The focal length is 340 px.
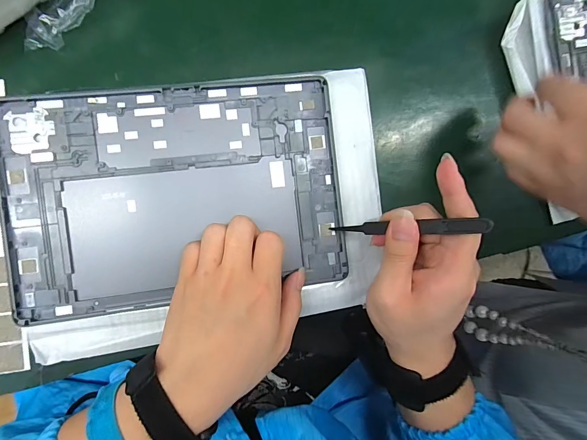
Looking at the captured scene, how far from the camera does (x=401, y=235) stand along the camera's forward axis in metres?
0.23

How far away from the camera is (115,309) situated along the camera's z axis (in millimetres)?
245

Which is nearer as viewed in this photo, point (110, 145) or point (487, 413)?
point (110, 145)

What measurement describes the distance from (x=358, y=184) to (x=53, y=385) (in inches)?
14.94

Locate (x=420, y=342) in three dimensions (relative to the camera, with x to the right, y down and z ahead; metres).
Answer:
(0.088, 0.086, 0.248)

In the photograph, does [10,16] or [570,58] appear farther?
[570,58]

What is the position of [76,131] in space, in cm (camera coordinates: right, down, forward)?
(-16.3, -6.6, 23.9)

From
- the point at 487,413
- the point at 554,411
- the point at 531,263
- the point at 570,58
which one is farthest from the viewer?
the point at 531,263

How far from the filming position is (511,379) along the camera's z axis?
0.43m

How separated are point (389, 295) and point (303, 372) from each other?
0.19m

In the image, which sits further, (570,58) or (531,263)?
(531,263)

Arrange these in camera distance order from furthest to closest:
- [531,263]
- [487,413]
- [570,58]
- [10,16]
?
[531,263]
[570,58]
[487,413]
[10,16]

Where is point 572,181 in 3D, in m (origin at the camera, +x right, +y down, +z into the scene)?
(0.183, -0.026, 0.244)

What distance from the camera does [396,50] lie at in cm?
30.2

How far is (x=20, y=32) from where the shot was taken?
0.764 feet

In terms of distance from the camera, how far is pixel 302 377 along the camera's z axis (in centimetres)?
37.6

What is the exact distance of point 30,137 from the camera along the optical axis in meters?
0.23

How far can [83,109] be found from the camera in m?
0.24

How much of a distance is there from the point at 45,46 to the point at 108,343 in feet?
0.75

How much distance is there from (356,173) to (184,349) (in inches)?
7.49

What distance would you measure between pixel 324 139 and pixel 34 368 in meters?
0.28

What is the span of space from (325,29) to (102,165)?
0.708ft

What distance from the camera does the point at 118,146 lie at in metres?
0.25
